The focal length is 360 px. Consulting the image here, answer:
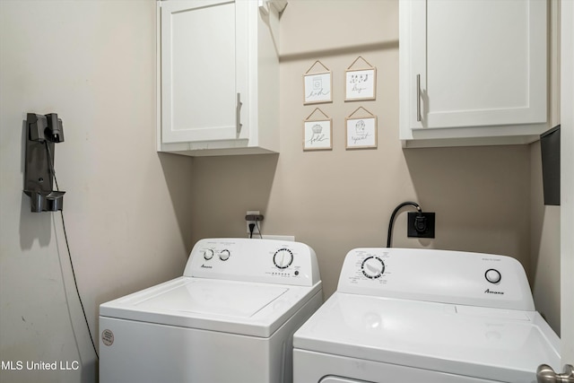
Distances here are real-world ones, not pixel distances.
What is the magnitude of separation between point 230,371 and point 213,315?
0.57ft

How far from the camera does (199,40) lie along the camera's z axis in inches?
64.1

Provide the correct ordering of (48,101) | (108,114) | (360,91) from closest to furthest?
(48,101) < (108,114) < (360,91)

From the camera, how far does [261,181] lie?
74.9 inches

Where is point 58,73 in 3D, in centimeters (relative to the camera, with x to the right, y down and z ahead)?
(-79, -41, 123)

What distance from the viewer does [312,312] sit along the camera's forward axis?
1.47 metres

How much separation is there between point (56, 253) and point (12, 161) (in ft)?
1.11

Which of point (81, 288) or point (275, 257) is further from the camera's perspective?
point (275, 257)

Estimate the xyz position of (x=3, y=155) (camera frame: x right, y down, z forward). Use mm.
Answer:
(-845, -107, 1057)

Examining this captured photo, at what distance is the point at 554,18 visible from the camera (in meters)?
1.17

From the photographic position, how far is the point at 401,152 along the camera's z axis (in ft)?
5.48

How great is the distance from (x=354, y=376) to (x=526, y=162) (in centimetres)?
118

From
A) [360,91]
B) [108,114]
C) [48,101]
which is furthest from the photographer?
[360,91]

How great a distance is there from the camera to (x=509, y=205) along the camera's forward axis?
1.52 m

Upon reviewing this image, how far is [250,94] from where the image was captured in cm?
158

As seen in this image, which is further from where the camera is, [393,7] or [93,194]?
[393,7]

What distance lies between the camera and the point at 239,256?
5.42 ft

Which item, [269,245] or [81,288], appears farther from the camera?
[269,245]

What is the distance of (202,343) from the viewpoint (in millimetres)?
1099

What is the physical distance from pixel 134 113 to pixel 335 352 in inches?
50.9

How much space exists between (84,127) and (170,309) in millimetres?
745

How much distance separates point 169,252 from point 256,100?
896 mm

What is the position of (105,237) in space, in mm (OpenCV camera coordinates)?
(-728, 183, 1424)
